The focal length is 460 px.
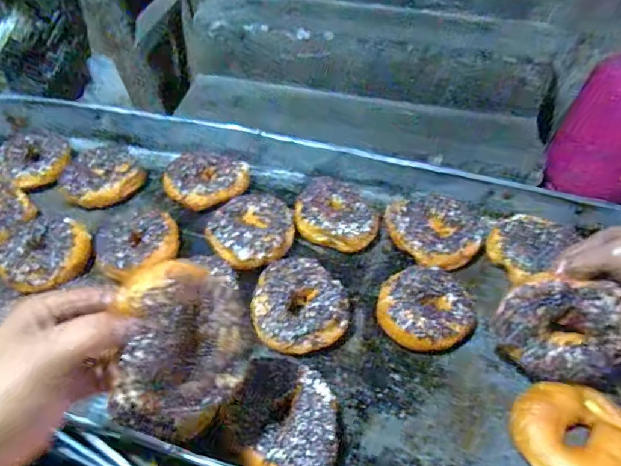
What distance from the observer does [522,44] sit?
1.470m

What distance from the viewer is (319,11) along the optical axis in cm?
143.0

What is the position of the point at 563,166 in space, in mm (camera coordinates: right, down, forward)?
(732, -186, 1457)

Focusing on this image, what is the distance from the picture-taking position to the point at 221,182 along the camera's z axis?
55.8 centimetres

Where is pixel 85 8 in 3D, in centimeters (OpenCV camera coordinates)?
(-75.4, -74.2, 153.1)

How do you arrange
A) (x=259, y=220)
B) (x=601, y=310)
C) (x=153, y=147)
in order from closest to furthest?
(x=601, y=310) < (x=259, y=220) < (x=153, y=147)

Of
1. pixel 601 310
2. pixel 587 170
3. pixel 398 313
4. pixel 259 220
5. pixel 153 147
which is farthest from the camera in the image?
pixel 587 170

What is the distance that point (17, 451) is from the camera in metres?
0.231

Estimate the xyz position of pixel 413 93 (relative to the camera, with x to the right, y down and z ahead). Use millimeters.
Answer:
(315, -433, 1535)

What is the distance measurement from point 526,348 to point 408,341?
0.101 m

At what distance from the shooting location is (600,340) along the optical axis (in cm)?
40.4

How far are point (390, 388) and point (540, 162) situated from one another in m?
1.195

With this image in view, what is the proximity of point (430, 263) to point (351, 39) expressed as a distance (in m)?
1.135

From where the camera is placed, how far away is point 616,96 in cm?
139.5

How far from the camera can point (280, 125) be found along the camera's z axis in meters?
1.580

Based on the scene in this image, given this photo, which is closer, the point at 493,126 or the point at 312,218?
the point at 312,218

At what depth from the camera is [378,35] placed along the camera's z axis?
1.471m

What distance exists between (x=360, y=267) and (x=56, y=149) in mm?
426

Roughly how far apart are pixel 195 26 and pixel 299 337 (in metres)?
1.335

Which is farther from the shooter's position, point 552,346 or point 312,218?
point 312,218

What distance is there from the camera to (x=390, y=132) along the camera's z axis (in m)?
1.586

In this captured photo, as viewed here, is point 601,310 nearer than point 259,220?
Yes
